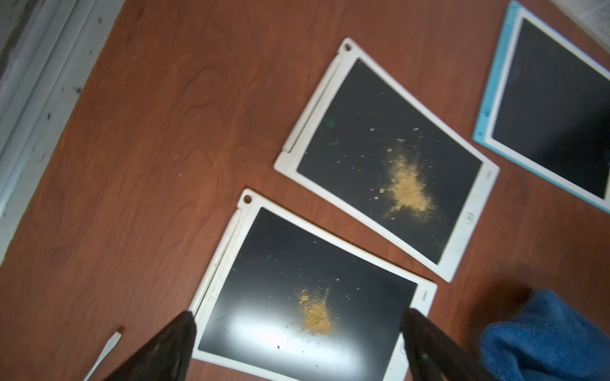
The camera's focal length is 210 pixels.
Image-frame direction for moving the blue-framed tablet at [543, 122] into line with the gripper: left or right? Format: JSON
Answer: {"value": "left"}
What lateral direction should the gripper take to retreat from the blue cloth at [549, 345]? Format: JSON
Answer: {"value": "left"}
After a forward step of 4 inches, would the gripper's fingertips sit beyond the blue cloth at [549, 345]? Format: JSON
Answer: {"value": true}
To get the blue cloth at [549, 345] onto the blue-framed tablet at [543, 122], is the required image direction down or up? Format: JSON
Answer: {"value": "up"}
